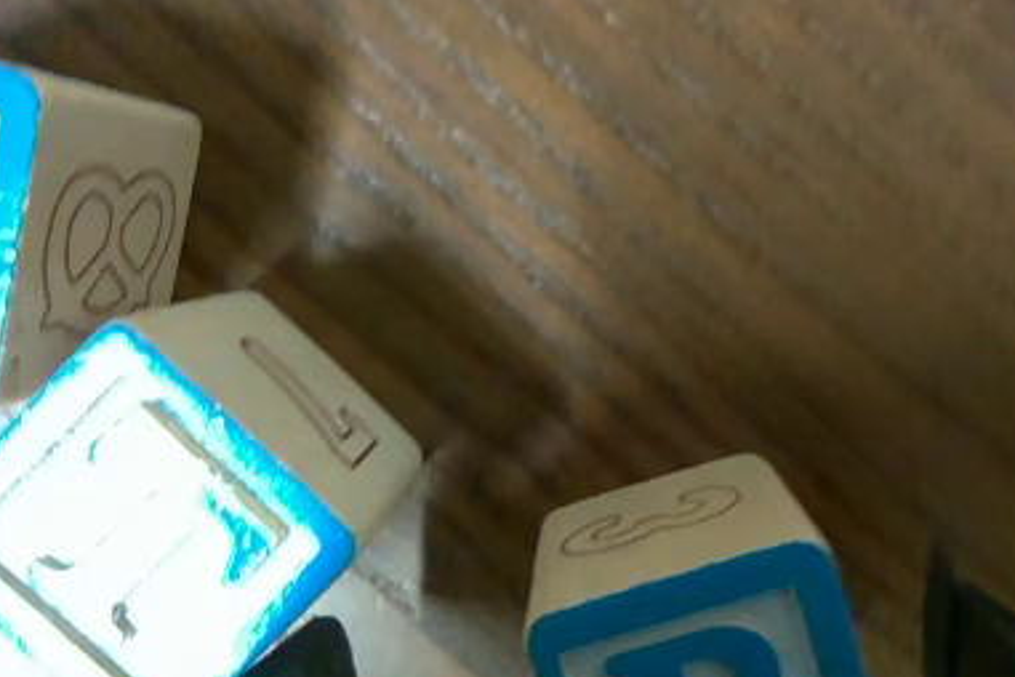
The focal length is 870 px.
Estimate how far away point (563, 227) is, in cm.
10.3
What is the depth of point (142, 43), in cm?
9.8
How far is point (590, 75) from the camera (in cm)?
10.0
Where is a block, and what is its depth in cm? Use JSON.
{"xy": [691, 627], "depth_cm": 7.9}
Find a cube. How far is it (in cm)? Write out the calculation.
Location: (187, 483)
Endpoints: (48, 386), (296, 617)
Size in pixels = √((296 − 48)² + (617 − 386)²) = 339 px
Actual size ≈ 3.0 cm
Distance = focal length × actual size / size in pixels = 870 × 3.0 / 339 = 7.7 cm
